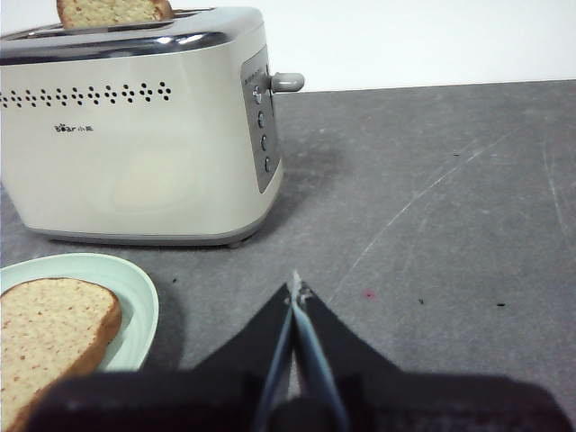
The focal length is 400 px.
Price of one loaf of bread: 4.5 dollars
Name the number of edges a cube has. Twelve edges
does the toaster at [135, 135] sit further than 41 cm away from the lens no
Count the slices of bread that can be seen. Two slices
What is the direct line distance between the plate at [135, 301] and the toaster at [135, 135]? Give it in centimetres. 12.5 cm
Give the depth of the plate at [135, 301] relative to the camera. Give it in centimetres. 30.5 cm
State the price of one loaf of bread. One loaf of bread costs 4.5 dollars.
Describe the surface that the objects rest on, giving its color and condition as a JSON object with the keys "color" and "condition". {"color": "dark grey", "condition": "scratched and marked"}
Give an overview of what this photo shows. A cream-colored toaster with a silver top stands on a dark grey surface, with bread sticking out of its top. In front of it, at the lower left, bread also lies on a pale green plate. The dark tip of a gripper reaches in from the bottom edge, and the background is plain white.
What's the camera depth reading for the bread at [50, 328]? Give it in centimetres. 27.5 cm
